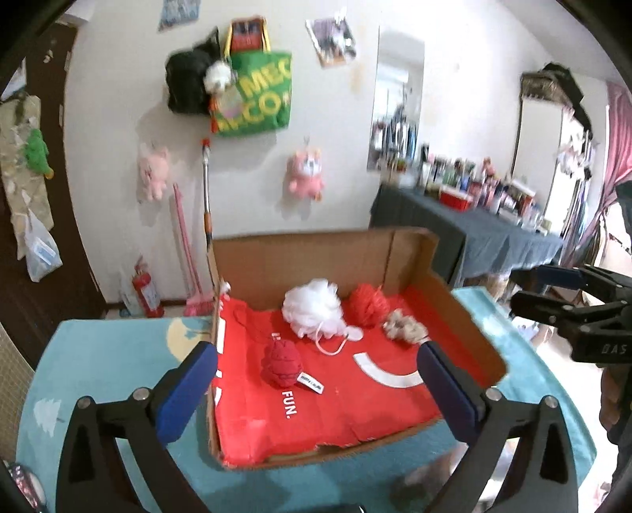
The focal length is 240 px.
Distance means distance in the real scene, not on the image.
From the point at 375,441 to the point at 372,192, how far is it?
4.108 feet

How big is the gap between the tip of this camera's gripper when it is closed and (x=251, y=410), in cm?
17.8

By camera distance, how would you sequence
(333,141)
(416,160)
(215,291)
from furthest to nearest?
(416,160)
(333,141)
(215,291)

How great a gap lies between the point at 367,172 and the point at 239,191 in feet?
2.220

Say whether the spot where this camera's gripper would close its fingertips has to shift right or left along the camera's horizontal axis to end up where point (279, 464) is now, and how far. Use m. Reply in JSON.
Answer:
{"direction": "left", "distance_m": 0.034}

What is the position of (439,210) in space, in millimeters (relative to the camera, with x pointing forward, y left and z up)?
(888, -510, 261)

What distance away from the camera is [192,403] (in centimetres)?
7.7

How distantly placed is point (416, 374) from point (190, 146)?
1.203 meters

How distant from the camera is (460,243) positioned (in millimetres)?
724

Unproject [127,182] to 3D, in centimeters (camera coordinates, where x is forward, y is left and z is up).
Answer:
(90.1, 97.5, 47.2)

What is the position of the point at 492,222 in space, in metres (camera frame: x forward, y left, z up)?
(0.892, -0.817, 0.240)

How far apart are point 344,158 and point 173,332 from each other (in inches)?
43.69

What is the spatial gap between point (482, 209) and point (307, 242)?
119.7cm

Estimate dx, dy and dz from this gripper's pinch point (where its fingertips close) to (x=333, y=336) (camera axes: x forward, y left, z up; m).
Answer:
(0.227, -0.026, -0.059)

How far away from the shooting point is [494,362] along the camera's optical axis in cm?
24.9

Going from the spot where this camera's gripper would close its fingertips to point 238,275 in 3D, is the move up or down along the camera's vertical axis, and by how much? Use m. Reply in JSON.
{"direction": "up", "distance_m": 0.032}

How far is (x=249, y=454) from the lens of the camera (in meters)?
0.190

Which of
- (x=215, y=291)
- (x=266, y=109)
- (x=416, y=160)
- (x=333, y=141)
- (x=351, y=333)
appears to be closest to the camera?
(x=215, y=291)

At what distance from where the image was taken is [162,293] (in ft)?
4.280

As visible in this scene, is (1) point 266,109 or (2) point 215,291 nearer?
(2) point 215,291

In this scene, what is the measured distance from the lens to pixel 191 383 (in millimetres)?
79

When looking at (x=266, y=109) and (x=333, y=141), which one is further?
(x=333, y=141)

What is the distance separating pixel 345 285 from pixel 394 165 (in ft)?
3.373

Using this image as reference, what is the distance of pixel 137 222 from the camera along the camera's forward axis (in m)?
1.030

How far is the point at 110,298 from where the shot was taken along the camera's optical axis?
121.8 centimetres

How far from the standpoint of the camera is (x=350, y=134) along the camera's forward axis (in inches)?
41.75

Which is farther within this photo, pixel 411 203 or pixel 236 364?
pixel 411 203
